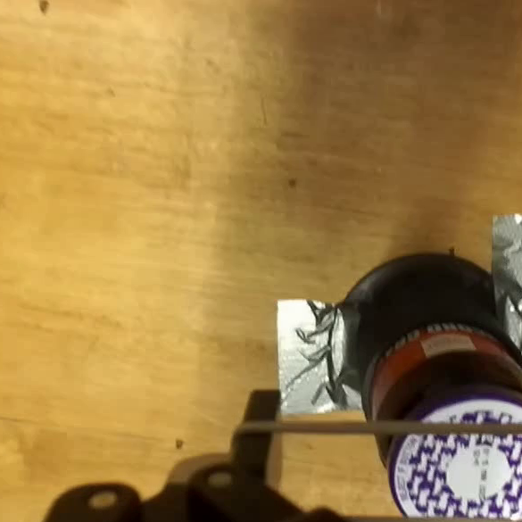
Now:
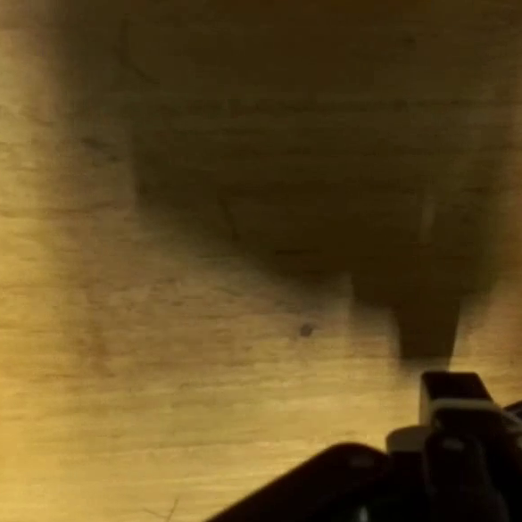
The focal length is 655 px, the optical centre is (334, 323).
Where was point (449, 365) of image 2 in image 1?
[368, 221]
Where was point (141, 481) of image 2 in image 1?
[187, 268]
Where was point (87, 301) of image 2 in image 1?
[186, 143]
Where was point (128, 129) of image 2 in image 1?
[226, 57]
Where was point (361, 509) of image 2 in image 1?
on the gripper
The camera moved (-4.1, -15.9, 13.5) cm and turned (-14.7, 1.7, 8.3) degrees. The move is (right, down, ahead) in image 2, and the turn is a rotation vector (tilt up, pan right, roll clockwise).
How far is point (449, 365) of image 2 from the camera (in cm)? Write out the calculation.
Same point in image 1: (368, 221)
Lens distortion: small
Without the rotation = (368, 221) rotated by (14.7, -1.7, -8.3) degrees = (321, 35)
Parallax in y = 35 - 365 = -330 px
Pixels from centre = 35 - 323 = -288 px
Depth = (focal length * move down - pixels from centre * move ahead) / parallax = (655 * (-15.9) - (-288) * 13.5) / (-330) = (-10414.5 - (-3888)) / (-330) = -6526.5 / (-330) = 19.8 cm
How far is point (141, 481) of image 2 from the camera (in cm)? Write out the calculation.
Same point in image 1: (187, 268)
Lens distortion: small
Without the rotation = (187, 268) rotated by (14.7, -1.7, -8.3) degrees = (139, 116)
Parallax in y = 116 - 481 = -365 px
Pixels from centre = 116 - 323 = -207 px
Depth = (focal length * move down - pixels from centre * move ahead) / parallax = (655 * (-15.9) - (-207) * 13.5) / (-365) = (-10414.5 - (-2794.5)) / (-365) = -7620 / (-365) = 20.9 cm
